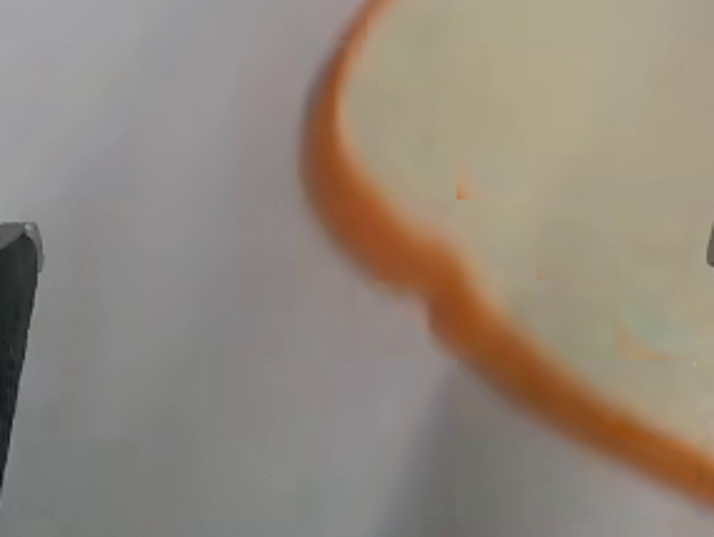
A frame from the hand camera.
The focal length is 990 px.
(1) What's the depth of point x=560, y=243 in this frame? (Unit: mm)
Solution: roughly 159 millimetres
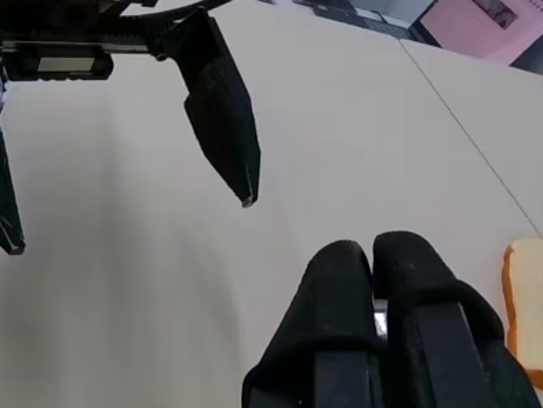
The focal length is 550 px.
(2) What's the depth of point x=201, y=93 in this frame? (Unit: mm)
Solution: roughly 197 millimetres
